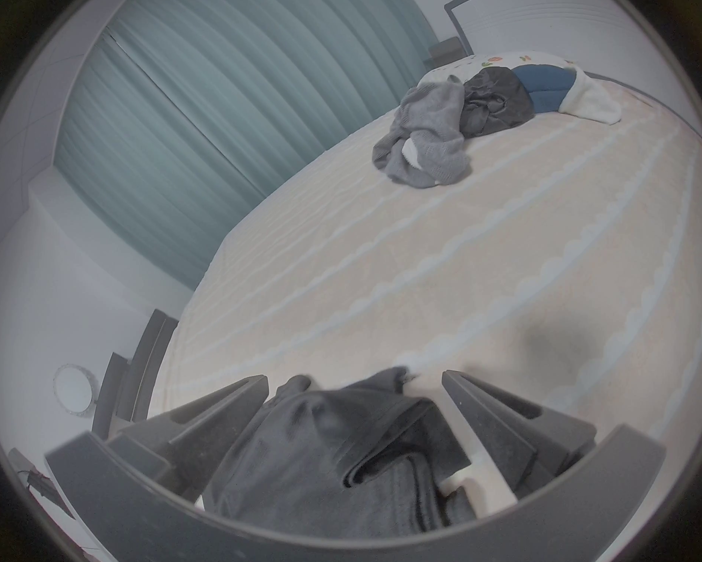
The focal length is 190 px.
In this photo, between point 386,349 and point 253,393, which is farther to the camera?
point 386,349

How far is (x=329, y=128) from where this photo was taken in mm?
1097

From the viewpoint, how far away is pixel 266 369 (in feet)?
0.73

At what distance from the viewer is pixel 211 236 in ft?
5.12

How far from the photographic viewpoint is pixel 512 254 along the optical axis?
0.13 meters

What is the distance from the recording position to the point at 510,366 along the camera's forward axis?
0.321ft

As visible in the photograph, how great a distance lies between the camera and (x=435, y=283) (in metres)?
0.16

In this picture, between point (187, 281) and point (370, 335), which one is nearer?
point (370, 335)

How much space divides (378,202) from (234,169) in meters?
1.47

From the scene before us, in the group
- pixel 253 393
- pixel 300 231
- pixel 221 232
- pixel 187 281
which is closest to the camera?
pixel 253 393

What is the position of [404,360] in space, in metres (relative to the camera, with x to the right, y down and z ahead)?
(0.042, 0.062, 0.142)

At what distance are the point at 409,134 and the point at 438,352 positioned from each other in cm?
34.0

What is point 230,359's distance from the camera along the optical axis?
28.3 cm

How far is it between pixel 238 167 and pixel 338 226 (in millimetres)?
1410

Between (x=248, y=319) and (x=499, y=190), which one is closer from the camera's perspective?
(x=499, y=190)

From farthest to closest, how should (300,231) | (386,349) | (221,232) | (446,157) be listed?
(221,232)
(300,231)
(446,157)
(386,349)

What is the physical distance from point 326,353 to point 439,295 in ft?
0.40

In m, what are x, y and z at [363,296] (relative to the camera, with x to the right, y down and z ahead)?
(0.013, 0.016, 0.202)

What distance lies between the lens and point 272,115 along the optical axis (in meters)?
0.98

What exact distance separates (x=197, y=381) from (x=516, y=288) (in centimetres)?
53.7

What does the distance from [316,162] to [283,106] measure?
1.938 ft

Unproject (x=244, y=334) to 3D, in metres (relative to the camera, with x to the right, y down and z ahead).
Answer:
(-0.182, 0.092, 0.298)

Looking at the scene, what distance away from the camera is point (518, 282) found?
120 millimetres
